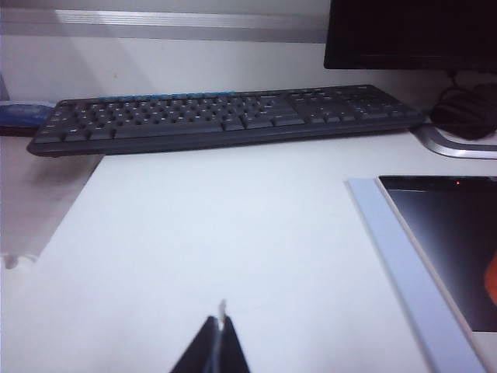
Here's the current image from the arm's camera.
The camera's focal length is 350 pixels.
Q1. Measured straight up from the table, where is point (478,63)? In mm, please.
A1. Its height is 86 millimeters.

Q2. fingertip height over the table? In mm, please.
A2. The drop is 92 millimeters.

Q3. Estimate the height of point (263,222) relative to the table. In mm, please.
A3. It's 0 millimeters up.

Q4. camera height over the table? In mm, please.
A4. The camera is at 176 millimeters.

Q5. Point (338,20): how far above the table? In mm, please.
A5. Its height is 125 millimeters.

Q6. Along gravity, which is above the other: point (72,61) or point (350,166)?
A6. It's point (72,61).

